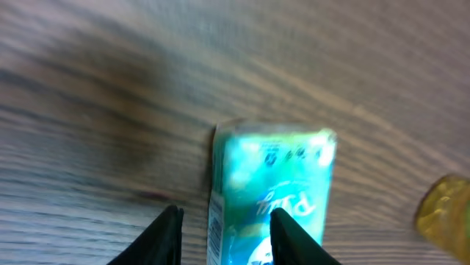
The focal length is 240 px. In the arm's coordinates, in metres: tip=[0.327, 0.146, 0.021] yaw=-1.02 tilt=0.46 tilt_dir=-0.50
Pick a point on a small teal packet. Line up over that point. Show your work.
Small teal packet: at (273, 157)
Going straight down, the gripper lands at: (232, 219)
Error right in the image ≈ 0.016 m
Error up in the image ≈ 0.024 m
Image right, in the arm's axes = (cos(yaw), sin(yaw)) = (cos(-1.02), sin(-1.02)) = (0.523, -0.852)
Image up, in the arm's axes = (-sin(yaw), cos(yaw)) = (0.852, 0.523)
Move = error right × image right + error up × image up = 0.016 × (0.523, -0.852) + 0.024 × (0.852, 0.523) = (0.029, -0.001) m
Goal = tip + move = (0.327, 0.146) + (0.029, -0.001) = (0.356, 0.145) m
Length of the move = √(0.029² + (-0.001)²) = 0.029 m
Lined up before the move (within 0.02 m)? 0.029 ≥ 0.02, so no
